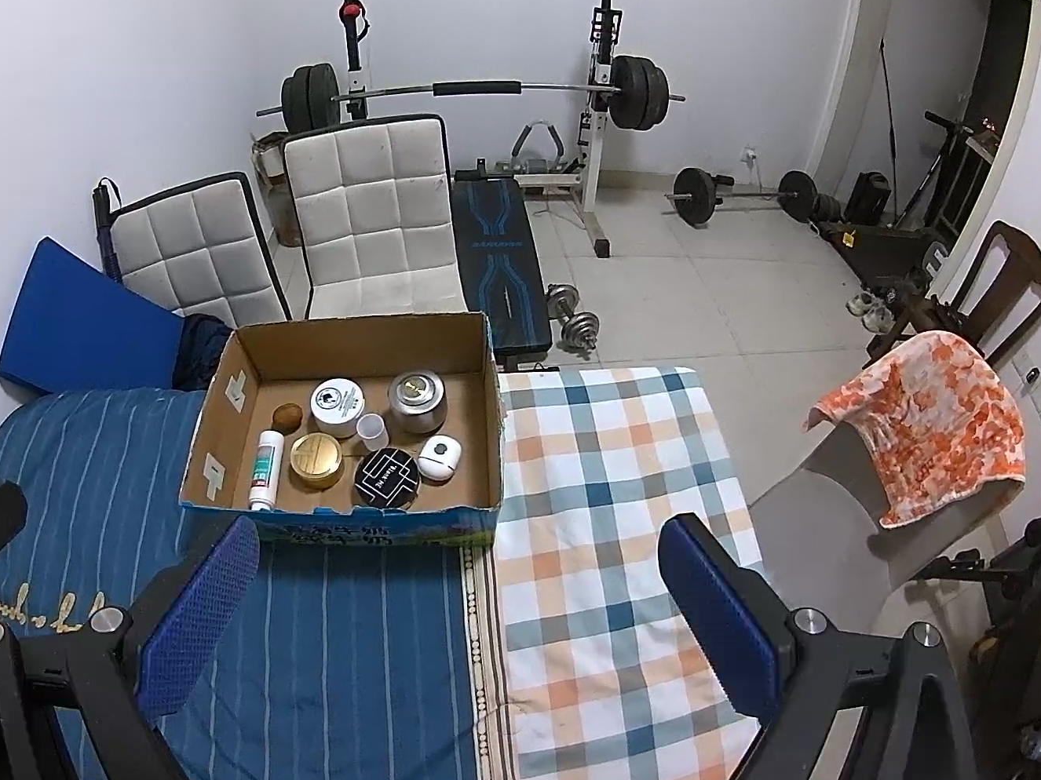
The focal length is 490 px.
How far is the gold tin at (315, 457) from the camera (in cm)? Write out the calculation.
True size ≈ 6.6 cm
Endpoints: (315, 432), (315, 489)
Size in pixels = 489 - 432 = 57 px
Depth = focal length × true size / size in pixels = 490 × 6.6 / 57 = 56.7 cm
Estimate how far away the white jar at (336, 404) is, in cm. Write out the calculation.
True size ≈ 7.0 cm
Endpoints: (325, 432), (347, 379)
Size in pixels = √((347 - 325)² + (432 - 379)²) = 57 px
Depth = focal length × true size / size in pixels = 490 × 7.0 / 57 = 60.2 cm
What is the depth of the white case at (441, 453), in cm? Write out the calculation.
True size ≈ 5.6 cm
Endpoints: (427, 480), (451, 437)
Size in pixels = √((451 - 427)² + (480 - 437)²) = 49 px
Depth = focal length × true size / size in pixels = 490 × 5.6 / 49 = 56.0 cm
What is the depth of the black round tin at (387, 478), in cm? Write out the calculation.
True size ≈ 7.4 cm
Endpoints: (354, 478), (421, 478)
Size in pixels = 421 - 354 = 67 px
Depth = focal length × true size / size in pixels = 490 × 7.4 / 67 = 54.1 cm
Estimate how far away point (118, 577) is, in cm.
45.3
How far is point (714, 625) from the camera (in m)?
0.077
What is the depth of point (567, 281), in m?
1.788
